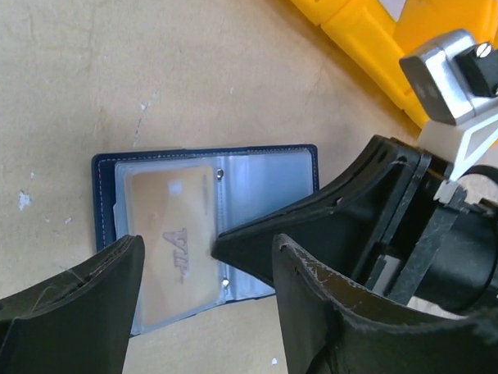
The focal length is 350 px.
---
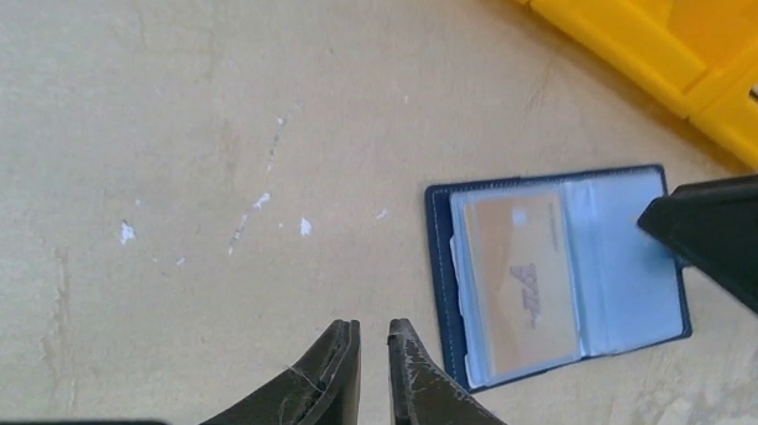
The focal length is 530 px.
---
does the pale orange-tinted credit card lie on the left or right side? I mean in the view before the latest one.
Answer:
Left
